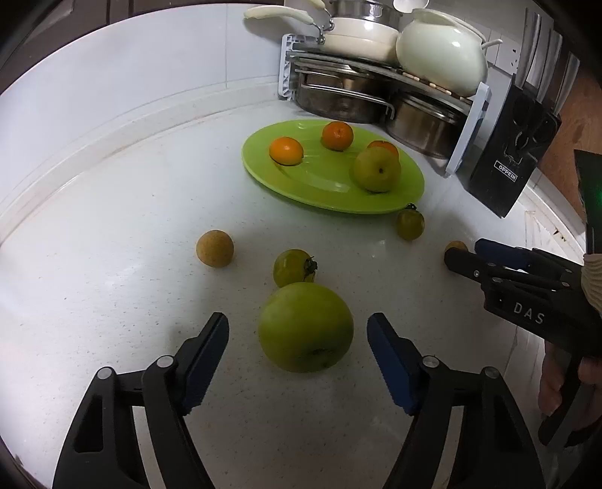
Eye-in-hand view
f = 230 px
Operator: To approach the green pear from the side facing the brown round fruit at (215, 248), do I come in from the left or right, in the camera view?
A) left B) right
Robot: A
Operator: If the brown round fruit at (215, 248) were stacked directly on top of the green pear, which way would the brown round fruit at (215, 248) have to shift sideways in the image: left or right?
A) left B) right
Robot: B
